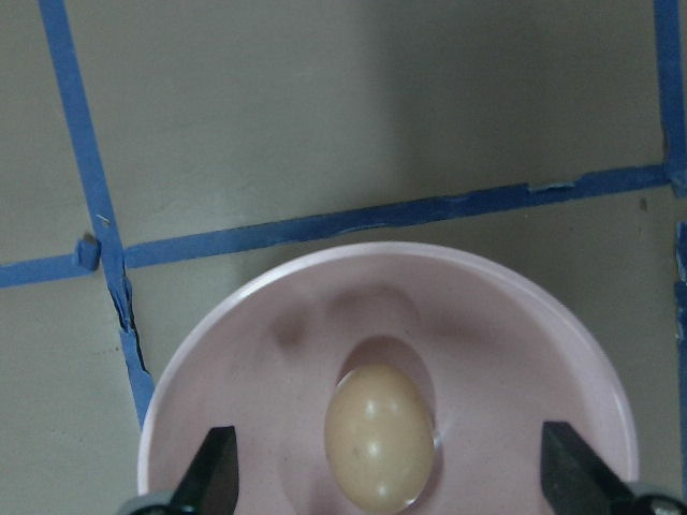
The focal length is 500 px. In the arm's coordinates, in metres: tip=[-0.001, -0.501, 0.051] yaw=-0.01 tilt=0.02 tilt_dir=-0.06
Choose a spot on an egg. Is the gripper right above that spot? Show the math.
Egg: at (378, 433)
Spot straight below the gripper: (379, 409)
Offset right in the image ≈ -0.001 m
Offset up in the image ≈ -0.008 m
Image right, in the arm's axes = (cos(yaw), sin(yaw)) = (cos(-0.01), sin(-0.01)) = (1.000, -0.010)
Image up, in the arm's axes = (-sin(yaw), cos(yaw)) = (0.010, 1.000)
Move = offset right · image right + offset up · image up = -0.001 · (1.000, -0.010) + (-0.008) · (0.010, 1.000) = (-0.001, -0.008) m
Target = tip + move = (-0.001, -0.501) + (-0.001, -0.008) = (-0.002, -0.509) m
Length of the move = √((-0.001)² + (-0.008)²) = 0.008 m
Lined up (within 0.02 m)? 0.008 < 0.02, so yes
